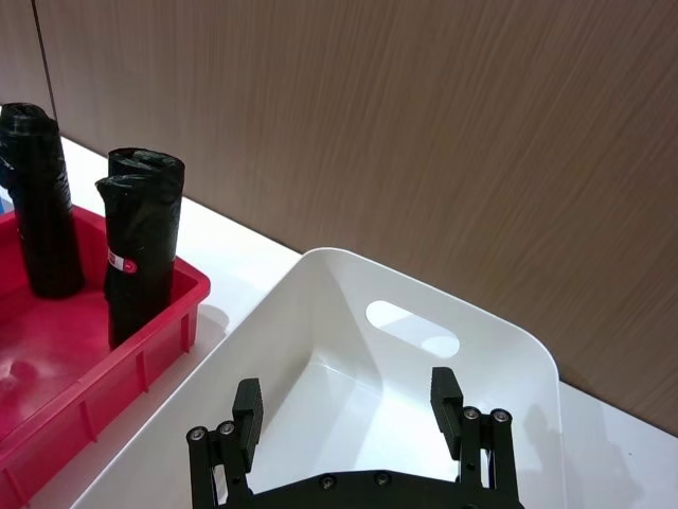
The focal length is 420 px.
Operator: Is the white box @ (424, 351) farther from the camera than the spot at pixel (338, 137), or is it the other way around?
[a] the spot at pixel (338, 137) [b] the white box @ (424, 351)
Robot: [a]
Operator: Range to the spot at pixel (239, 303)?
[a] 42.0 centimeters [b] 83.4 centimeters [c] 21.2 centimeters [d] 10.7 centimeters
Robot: [a]
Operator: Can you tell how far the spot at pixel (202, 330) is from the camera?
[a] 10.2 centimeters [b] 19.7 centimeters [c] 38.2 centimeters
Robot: [c]
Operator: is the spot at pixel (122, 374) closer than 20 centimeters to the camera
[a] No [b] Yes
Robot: [a]
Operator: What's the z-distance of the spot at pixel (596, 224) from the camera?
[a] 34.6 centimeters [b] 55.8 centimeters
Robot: [a]
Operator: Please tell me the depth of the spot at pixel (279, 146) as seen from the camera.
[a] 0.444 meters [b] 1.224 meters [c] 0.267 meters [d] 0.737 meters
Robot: [a]
